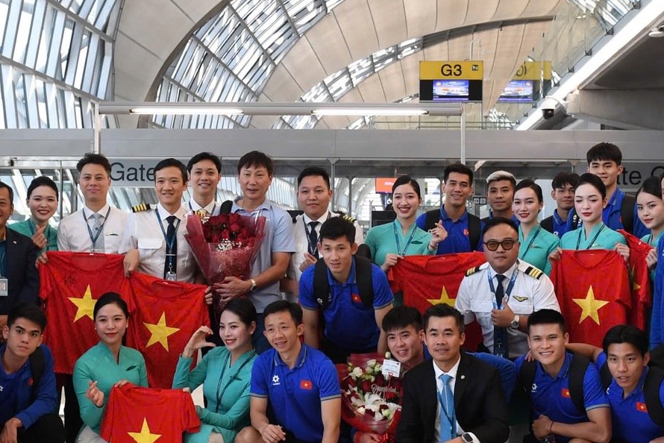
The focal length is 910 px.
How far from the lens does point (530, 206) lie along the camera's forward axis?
21.7 feet

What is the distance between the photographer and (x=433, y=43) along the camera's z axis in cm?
5467

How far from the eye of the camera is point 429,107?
11414mm

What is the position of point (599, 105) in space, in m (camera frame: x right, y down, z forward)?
(6.24, -2.71, 21.22)

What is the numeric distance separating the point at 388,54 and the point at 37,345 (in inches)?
2001

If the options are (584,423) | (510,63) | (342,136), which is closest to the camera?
(584,423)

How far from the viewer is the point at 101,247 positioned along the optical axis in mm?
6794

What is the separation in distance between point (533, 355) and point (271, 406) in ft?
5.39

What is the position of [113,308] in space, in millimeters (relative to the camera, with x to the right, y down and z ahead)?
(-1400, 557, 5822)

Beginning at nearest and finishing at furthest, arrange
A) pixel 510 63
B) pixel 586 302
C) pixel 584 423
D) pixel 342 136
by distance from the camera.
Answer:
pixel 584 423 → pixel 586 302 → pixel 342 136 → pixel 510 63

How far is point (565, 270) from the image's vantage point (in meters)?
6.33

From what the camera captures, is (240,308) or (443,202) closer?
(240,308)

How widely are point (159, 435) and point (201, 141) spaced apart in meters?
9.11

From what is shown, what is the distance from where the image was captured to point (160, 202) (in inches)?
269

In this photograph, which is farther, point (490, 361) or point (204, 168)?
point (204, 168)

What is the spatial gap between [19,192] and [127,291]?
945 cm

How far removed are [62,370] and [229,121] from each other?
3340 cm

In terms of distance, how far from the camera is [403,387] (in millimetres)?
5384

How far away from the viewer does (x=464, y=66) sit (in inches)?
894

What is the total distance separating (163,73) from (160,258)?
24.1 meters

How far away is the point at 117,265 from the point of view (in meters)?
6.57

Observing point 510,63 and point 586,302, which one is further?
point 510,63

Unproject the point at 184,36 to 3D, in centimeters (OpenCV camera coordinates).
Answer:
(-476, -598, 2947)
